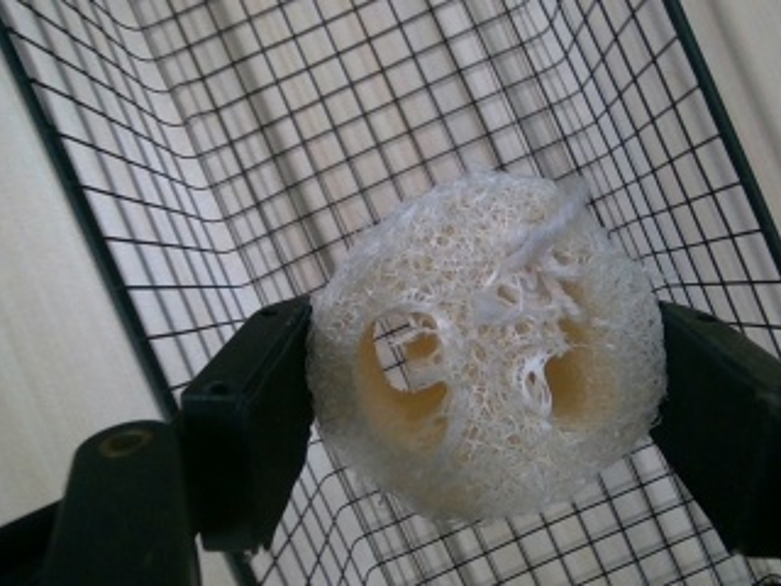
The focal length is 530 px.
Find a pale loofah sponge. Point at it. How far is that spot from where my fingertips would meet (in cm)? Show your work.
Where the fingertips would meet: at (467, 333), depth ≈ 11.2 cm
Pale loofah sponge: at (486, 291), depth ≈ 8.1 cm
Forward = object depth - fingertip depth = 8.1 - 11.2 = -3.1 cm
Right of the fingertips ≈ 0.0 cm
Down from the fingertips ≈ -0.9 cm
Straight-line distance = √(forward² + right² + down²) = √((-3.1)² + 0.0² + (-0.9)²) = 3.2 cm
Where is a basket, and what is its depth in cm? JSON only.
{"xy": [250, 120], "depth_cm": 20.1}
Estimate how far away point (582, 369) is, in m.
0.087
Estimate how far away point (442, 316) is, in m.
0.081
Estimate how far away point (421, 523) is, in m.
0.203
